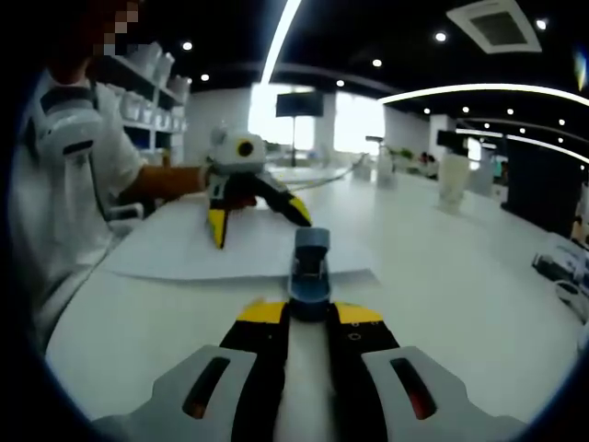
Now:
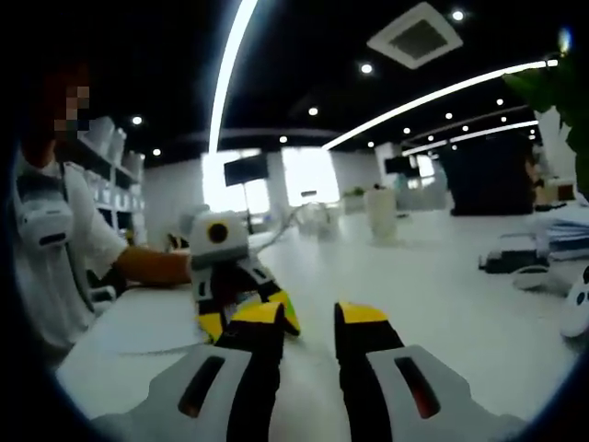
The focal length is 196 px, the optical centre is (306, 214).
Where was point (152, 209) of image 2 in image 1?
[193, 131]
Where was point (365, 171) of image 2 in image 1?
[416, 135]
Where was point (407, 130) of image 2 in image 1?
[466, 109]
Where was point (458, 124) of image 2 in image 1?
[517, 124]
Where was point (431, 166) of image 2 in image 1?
[479, 152]
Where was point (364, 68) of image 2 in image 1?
[439, 36]
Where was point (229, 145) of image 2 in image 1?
[283, 79]
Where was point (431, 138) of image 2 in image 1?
[487, 126]
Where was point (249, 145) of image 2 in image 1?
[304, 83]
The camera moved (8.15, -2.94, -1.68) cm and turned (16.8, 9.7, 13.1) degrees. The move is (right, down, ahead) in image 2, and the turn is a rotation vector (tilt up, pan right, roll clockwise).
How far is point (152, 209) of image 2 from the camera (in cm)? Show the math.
Match in image 1: (193, 131)
Lens distortion: too large to triangulate
Depth ≈ 363.8 cm
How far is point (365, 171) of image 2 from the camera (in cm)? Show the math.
Match in image 1: (416, 135)
Lens distortion: too large to triangulate
Depth ≈ 632.8 cm
